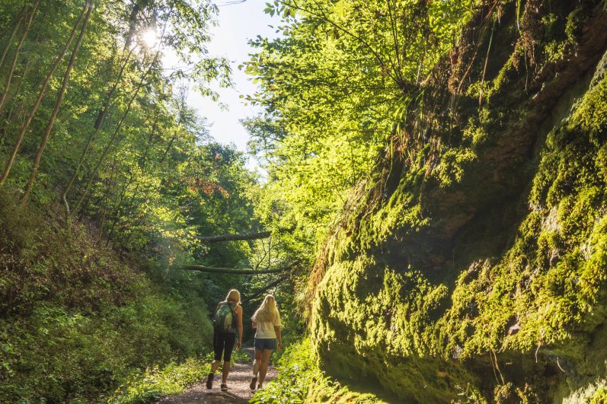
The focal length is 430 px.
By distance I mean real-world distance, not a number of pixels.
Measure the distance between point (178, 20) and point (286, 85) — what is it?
10770 millimetres

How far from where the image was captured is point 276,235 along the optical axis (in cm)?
1563

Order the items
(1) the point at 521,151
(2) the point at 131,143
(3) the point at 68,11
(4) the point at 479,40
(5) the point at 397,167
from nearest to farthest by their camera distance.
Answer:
1. (1) the point at 521,151
2. (4) the point at 479,40
3. (5) the point at 397,167
4. (3) the point at 68,11
5. (2) the point at 131,143

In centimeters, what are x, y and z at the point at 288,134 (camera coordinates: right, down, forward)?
(-50, -239, 1510)

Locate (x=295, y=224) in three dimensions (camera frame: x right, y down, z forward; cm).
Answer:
(-26, 76, 1538)

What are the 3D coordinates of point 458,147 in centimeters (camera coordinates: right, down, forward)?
(138, -49, 373)

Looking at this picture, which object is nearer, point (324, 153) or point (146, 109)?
point (324, 153)

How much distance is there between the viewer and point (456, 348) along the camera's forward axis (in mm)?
3140

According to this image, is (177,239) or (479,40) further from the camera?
(177,239)

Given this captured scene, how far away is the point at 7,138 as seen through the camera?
1480 cm

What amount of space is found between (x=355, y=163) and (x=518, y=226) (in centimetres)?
502

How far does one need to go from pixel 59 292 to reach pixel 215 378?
4.76 m

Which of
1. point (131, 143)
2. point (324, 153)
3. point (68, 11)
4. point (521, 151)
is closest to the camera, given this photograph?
point (521, 151)

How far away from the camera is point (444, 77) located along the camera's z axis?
14.7 ft

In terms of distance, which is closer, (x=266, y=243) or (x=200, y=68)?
(x=200, y=68)

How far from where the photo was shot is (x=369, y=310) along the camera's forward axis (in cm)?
473

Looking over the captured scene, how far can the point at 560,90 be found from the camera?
2930mm

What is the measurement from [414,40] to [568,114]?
293cm

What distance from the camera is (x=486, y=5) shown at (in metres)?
3.95

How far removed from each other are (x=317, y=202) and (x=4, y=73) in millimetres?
11452

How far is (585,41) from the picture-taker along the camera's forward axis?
267 cm

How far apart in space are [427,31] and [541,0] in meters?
2.07

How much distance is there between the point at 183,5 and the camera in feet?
46.4
